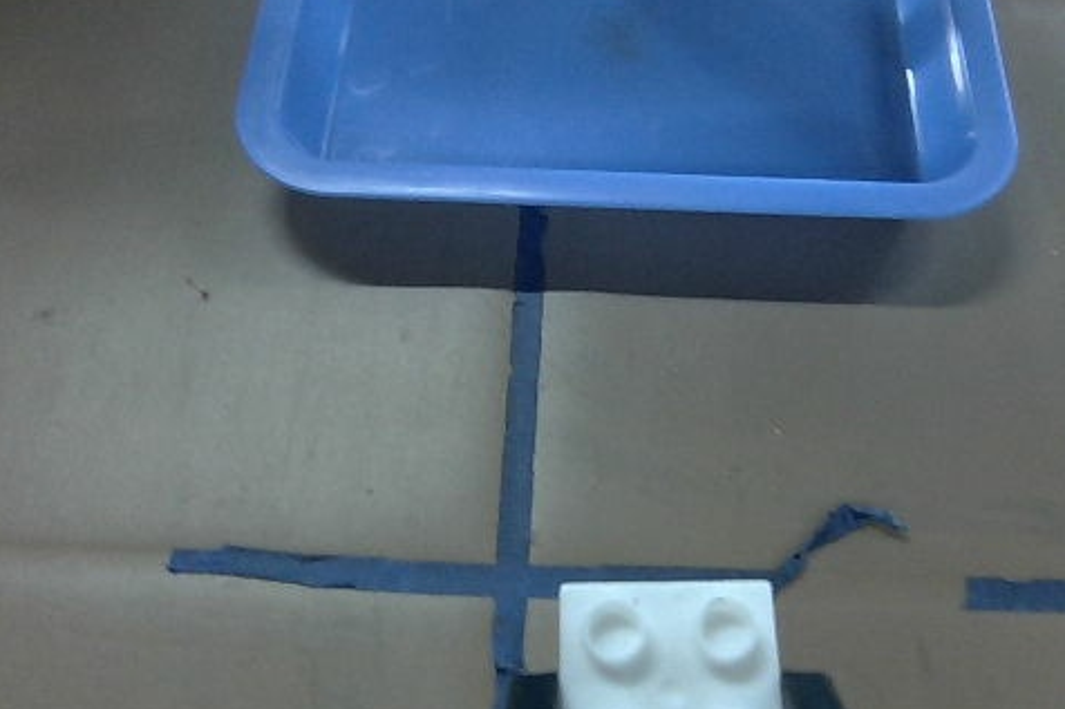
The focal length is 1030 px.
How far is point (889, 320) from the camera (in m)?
0.35
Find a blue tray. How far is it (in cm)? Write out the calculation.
Pixel: (764, 39)
Edge pixels: (260, 22), (992, 22)
Apparent size = 992 - 260 = 732 px
Physical size ≈ 26.5 cm
Depth = focal length × physical size / apparent size = 1030 × 26.5 / 732 = 37.3 cm
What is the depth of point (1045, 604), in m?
0.31
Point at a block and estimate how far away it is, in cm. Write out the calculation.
Pixel: (670, 694)
Edge pixels: (560, 698), (779, 698)
Apparent size = 779 - 560 = 219 px
Physical size ≈ 3.1 cm
Depth = focal length × physical size / apparent size = 1030 × 3.1 / 219 = 14.6 cm
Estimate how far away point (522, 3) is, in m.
0.42
